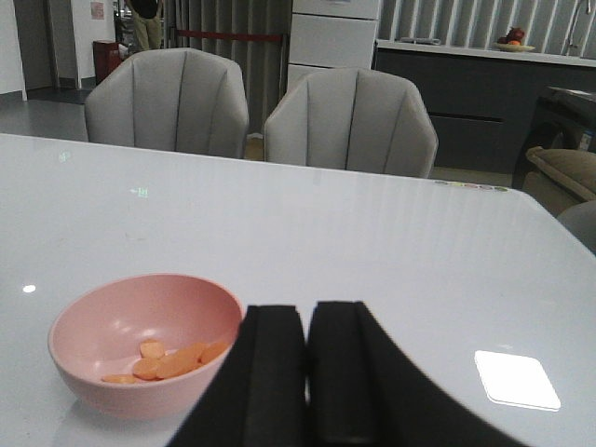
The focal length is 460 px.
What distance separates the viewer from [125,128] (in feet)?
4.537

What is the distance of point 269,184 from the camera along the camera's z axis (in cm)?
81.3

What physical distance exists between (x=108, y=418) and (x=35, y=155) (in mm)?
677

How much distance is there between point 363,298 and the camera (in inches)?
19.51

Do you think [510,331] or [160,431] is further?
[510,331]

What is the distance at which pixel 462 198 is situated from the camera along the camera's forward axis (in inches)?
32.39

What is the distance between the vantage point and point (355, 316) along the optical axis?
11.1cm

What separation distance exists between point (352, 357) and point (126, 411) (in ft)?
0.809

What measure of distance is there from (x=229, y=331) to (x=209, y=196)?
38.3cm

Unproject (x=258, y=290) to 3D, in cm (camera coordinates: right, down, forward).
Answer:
(-4.0, 8.4, 49.6)

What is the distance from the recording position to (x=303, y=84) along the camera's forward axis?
1.319m

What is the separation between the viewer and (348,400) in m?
0.085

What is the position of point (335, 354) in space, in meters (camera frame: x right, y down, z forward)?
(0.009, 0.030, 0.098)

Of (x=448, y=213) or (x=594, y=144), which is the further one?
(x=594, y=144)

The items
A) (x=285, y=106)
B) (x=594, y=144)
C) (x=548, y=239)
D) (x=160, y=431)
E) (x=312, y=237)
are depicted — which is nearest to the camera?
(x=160, y=431)

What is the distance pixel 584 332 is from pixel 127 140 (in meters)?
1.271

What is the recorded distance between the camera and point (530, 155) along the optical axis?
162.8 cm

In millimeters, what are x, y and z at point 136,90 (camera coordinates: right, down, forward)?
(-478, -367, 1386)

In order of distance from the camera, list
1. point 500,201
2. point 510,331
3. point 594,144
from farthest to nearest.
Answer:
point 594,144 > point 500,201 > point 510,331

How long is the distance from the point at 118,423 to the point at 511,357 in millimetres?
339

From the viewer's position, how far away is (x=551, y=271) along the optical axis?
0.593 metres
